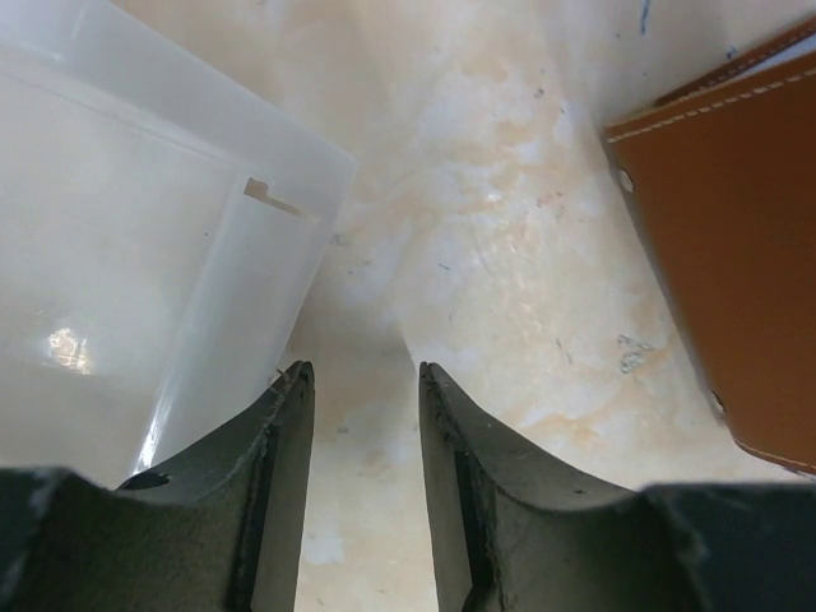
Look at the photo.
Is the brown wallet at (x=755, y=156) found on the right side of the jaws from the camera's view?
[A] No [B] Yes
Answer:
B
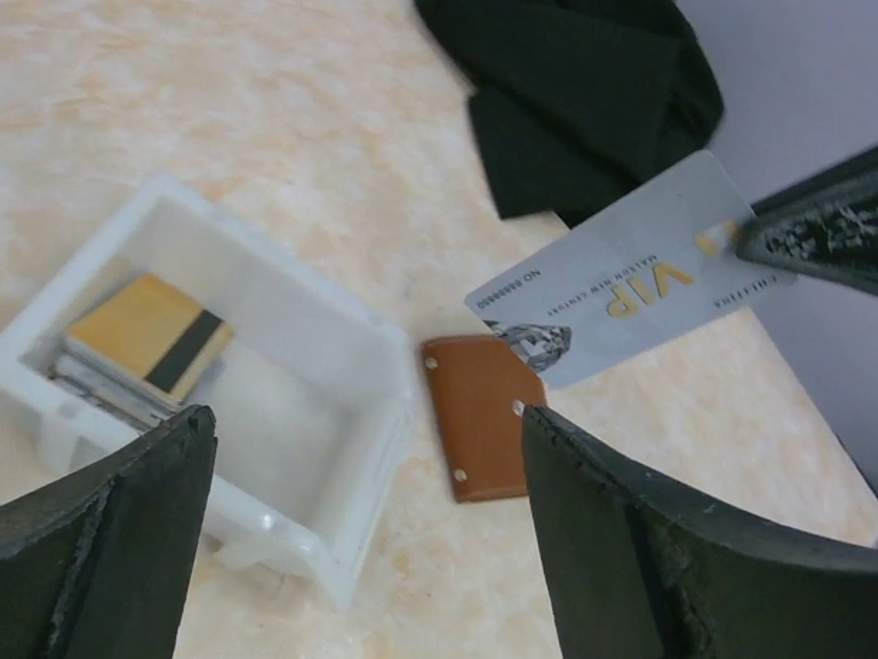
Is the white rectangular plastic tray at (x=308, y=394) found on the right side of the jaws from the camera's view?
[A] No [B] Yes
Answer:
A
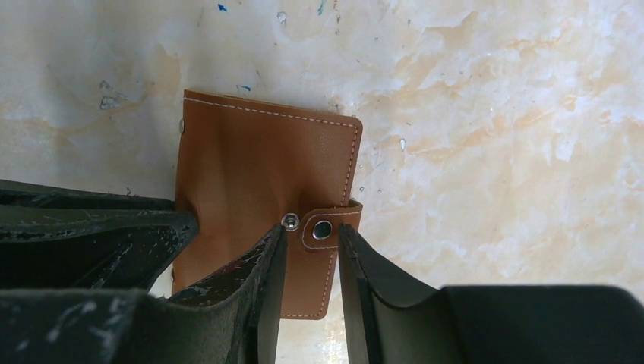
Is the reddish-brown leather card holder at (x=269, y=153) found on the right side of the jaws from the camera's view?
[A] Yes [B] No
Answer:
B
